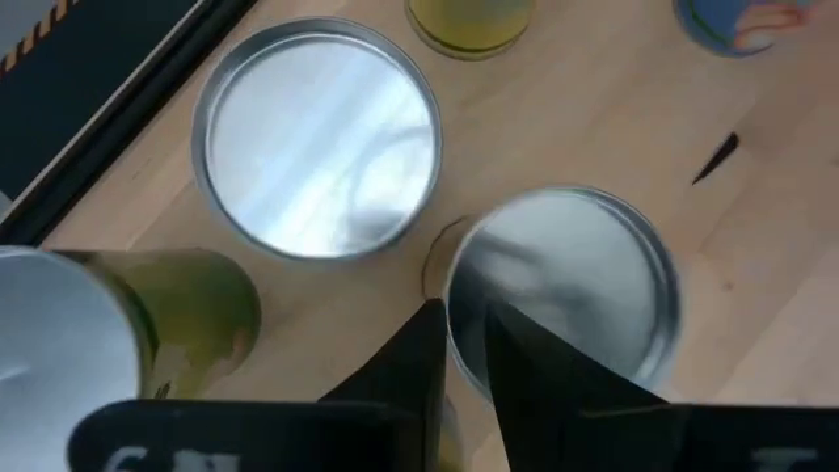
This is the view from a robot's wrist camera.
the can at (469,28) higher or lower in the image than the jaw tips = Higher.
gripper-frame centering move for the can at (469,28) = Right: 0.4 in, up: 3.2 in.
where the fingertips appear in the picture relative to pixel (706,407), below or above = Above.
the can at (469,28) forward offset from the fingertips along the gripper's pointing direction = 4.5 in.
